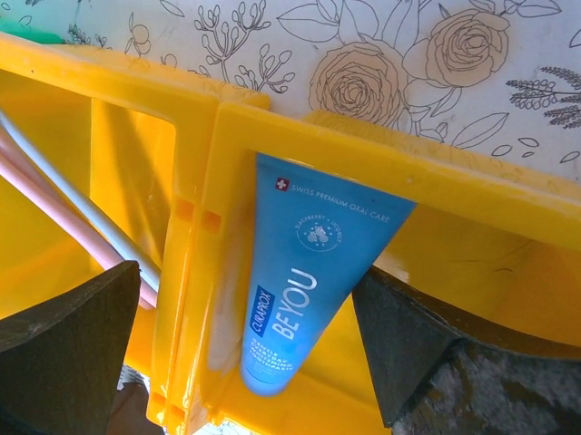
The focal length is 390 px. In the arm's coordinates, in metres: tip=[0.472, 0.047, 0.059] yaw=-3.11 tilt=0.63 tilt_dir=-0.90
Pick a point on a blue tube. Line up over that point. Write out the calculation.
Blue tube: at (329, 221)
Going straight down, the gripper lands at: (244, 270)
Gap right in the image ≈ 0.033 m
Gap up in the image ≈ 0.029 m
Image right, in the arm's axes = (cos(yaw), sin(yaw)) = (cos(-3.11), sin(-3.11)) = (-1.000, -0.032)
Image up, in the arm's axes = (-sin(yaw), cos(yaw)) = (0.032, -1.000)
Move = gap right × image right + gap up × image up = 0.033 × (-1.000, -0.032) + 0.029 × (0.032, -1.000) = (-0.032, -0.030) m
Target = tip + move = (0.472, 0.047) + (-0.032, -0.030) = (0.440, 0.017) m
Length of the move = √((-0.032)² + (-0.030)²) = 0.044 m
Lined up to begin with (within 0.02 m)? 0.044 ≥ 0.02, so no
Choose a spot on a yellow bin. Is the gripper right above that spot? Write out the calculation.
Yellow bin: at (508, 245)
Going straight down, the gripper lands at: (244, 270)
Gap right in the image ≈ 0.092 m
Gap up in the image ≈ 0.005 m
Image right, in the arm's axes = (cos(yaw), sin(yaw)) = (cos(-3.11), sin(-3.11)) = (-1.000, -0.032)
Image up, in the arm's axes = (-sin(yaw), cos(yaw)) = (0.032, -1.000)
Move = gap right × image right + gap up × image up = 0.092 × (-1.000, -0.032) + 0.005 × (0.032, -1.000) = (-0.092, -0.008) m
Target = tip + move = (0.472, 0.047) + (-0.092, -0.008) = (0.380, 0.039) m
Length of the move = √((-0.092)² + (-0.008)²) = 0.092 m
Lined up (within 0.02 m)? 0.092 ≥ 0.02, so no
